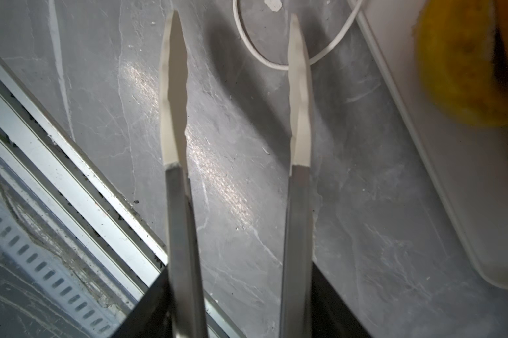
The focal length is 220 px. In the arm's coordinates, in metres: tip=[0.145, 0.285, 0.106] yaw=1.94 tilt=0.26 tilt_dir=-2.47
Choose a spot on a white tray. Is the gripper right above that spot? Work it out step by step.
White tray: at (465, 154)
Going straight down, the gripper lands at: (245, 182)
Offset right in the picture ≈ 0.168 m
Offset up in the picture ≈ 0.027 m
Picture right, in the arm's axes = (cos(yaw), sin(yaw)) = (cos(1.94), sin(1.94)) = (-0.361, 0.933)
Picture up, in the arm's axes = (-sin(yaw), cos(yaw)) = (-0.933, -0.361)
Move = offset right * picture right + offset up * picture up = 0.168 * (-0.361, 0.933) + 0.027 * (-0.933, -0.361) = (-0.086, 0.147) m
New position = tip + move = (0.145, 0.285) + (-0.086, 0.147) = (0.059, 0.432) m
Distance to move = sqrt((-0.086)^2 + 0.147^2) = 0.170 m
Lined up (within 0.02 m)? 0.170 >= 0.02, so no
